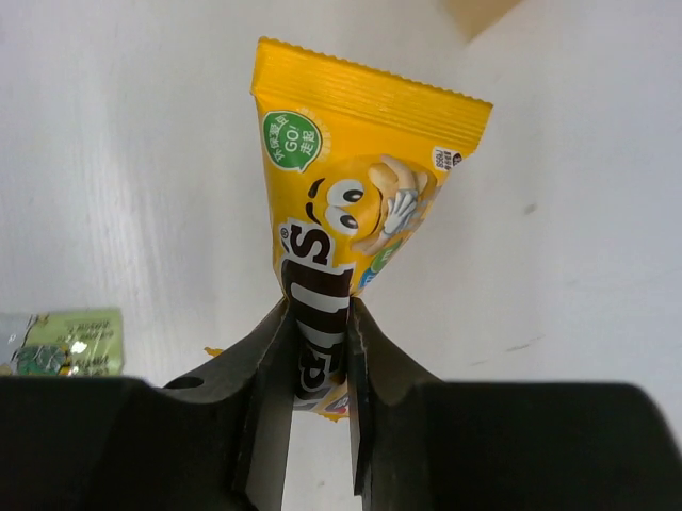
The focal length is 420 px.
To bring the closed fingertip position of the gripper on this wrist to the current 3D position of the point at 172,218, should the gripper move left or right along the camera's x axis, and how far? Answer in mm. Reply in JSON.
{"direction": "left", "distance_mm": 105}

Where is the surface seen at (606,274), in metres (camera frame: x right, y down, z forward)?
(0.221, 0.010, 0.344)

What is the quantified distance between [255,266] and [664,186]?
1.116 ft

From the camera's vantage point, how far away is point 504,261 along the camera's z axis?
32.4cm

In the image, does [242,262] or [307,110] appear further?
[242,262]

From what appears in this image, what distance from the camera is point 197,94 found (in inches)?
10.50

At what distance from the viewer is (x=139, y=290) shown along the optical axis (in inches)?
10.81

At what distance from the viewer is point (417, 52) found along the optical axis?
0.952ft

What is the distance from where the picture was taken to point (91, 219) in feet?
0.865

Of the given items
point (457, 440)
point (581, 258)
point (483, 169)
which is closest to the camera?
point (457, 440)

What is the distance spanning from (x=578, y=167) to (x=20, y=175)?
15.38 inches

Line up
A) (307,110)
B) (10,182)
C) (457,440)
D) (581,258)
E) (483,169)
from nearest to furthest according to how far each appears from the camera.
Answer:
(457,440) → (307,110) → (10,182) → (483,169) → (581,258)

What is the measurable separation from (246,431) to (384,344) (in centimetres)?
4.3

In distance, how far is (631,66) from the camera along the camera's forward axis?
324 millimetres

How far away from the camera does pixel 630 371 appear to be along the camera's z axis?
36.2cm

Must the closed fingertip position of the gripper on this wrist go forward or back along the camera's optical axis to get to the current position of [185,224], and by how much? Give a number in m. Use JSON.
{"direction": "forward", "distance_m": 0.126}

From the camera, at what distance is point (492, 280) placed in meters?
0.324

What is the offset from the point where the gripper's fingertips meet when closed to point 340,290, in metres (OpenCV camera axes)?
(0.006, -0.009, -0.031)

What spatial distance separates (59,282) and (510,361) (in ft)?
1.094

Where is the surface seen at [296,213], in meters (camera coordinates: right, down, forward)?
(-0.012, -0.013, 0.112)

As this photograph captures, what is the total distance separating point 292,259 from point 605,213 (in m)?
0.319

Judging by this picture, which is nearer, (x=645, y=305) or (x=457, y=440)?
(x=457, y=440)

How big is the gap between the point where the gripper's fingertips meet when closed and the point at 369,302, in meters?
0.160

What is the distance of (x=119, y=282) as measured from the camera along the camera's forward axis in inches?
10.70

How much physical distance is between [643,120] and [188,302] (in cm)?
37.8

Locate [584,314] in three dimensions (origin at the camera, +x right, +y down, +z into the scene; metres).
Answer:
(0.202, 0.044, 0.345)

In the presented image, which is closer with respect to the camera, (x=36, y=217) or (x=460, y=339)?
(x=36, y=217)
